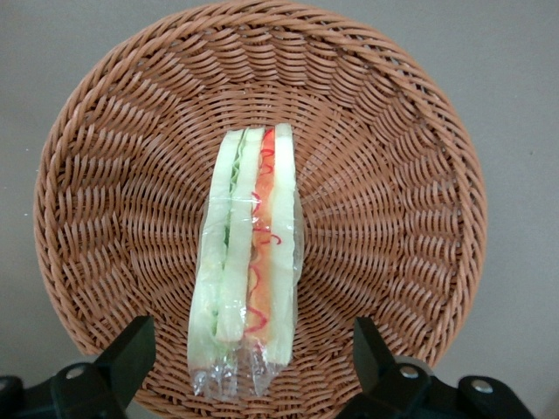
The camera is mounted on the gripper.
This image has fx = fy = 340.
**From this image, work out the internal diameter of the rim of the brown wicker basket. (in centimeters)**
27 centimeters.

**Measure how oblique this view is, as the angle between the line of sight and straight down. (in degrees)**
10 degrees.

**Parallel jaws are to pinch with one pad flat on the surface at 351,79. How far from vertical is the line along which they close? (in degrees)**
64 degrees.

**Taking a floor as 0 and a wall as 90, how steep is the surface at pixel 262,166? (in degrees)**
38 degrees.

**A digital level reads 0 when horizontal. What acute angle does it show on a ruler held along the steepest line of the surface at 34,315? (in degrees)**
0 degrees.

